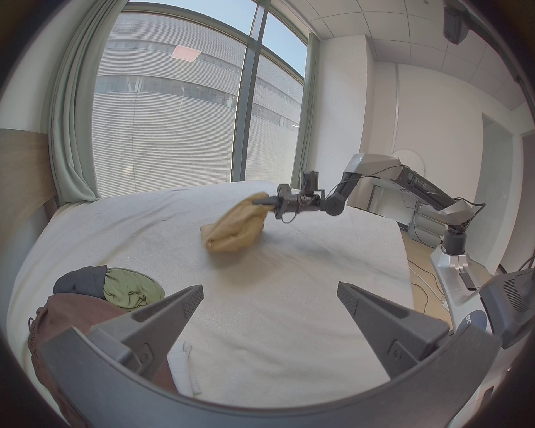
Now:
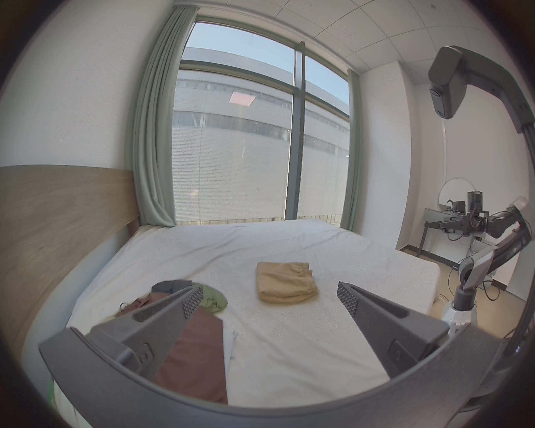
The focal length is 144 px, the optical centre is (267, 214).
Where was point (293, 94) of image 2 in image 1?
[247, 45]
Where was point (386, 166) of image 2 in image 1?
[338, 130]
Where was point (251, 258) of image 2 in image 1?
[194, 223]
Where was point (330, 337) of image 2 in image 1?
[328, 312]
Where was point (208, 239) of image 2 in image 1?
[137, 207]
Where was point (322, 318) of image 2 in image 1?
[309, 288]
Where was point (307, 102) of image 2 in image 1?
[261, 56]
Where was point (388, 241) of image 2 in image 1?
hidden
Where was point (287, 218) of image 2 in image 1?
[233, 181]
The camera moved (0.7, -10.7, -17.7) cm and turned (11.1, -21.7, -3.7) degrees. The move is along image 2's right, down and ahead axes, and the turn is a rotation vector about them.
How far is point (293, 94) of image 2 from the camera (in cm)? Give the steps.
Match in image 1: (247, 45)
Lens distortion: too large to triangulate
Depth by eye ≈ 150.4 cm
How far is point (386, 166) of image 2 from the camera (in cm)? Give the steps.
Match in image 1: (338, 130)
Lens distortion: too large to triangulate
Depth by eye ≈ 153.3 cm
